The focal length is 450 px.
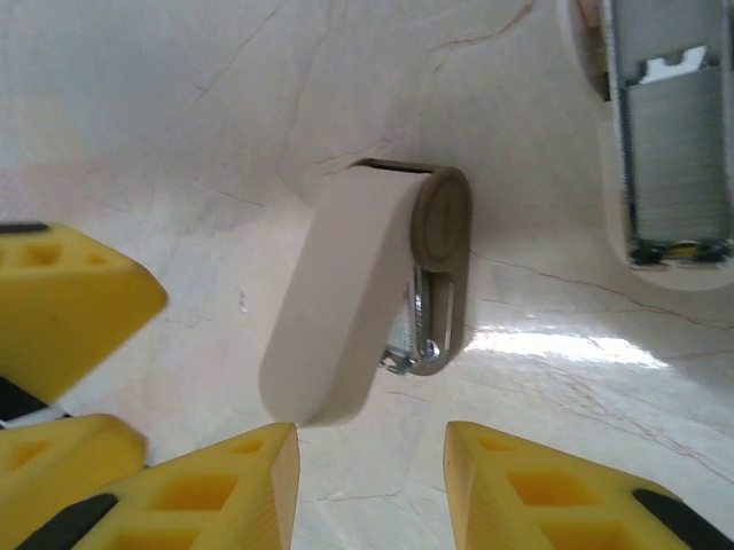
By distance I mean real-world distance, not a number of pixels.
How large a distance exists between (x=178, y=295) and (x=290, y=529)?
0.626ft

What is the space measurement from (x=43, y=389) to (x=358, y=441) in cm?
11.3

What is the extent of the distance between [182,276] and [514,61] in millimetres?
196

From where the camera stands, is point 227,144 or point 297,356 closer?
point 297,356

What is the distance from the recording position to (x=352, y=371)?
0.096m

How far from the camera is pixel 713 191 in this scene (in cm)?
7.1

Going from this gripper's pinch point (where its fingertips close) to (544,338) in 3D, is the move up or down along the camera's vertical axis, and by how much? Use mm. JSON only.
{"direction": "up", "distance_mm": 19}

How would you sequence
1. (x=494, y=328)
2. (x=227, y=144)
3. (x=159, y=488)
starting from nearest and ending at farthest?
(x=159, y=488), (x=494, y=328), (x=227, y=144)

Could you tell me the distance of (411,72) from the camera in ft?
0.387

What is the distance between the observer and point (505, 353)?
127mm

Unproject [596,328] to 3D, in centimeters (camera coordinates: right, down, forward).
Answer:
(5.7, 1.3, 10.8)

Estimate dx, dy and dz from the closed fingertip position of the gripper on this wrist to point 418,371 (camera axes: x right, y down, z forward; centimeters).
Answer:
(1.6, -0.6, 4.6)

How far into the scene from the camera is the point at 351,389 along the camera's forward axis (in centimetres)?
9.7

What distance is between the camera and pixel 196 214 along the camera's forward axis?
8.29 inches

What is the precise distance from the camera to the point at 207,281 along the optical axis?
22.5 cm

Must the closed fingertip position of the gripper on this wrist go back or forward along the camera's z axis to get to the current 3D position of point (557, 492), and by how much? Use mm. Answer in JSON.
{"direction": "back", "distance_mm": 22}

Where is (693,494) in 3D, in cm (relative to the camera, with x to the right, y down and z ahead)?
(7.9, 5.2, 10.6)

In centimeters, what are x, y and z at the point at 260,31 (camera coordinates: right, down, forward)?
(-3.3, -8.1, 14.7)

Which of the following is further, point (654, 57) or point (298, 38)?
point (298, 38)

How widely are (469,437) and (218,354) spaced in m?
0.189

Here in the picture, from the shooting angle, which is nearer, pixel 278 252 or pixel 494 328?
pixel 494 328

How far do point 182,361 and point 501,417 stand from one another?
208 mm

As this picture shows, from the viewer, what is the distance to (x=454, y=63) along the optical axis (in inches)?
4.33

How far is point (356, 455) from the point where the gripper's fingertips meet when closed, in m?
0.106

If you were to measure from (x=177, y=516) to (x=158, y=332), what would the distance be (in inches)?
9.90

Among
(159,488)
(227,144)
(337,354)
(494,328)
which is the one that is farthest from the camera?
(227,144)

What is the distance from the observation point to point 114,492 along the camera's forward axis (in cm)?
6.4
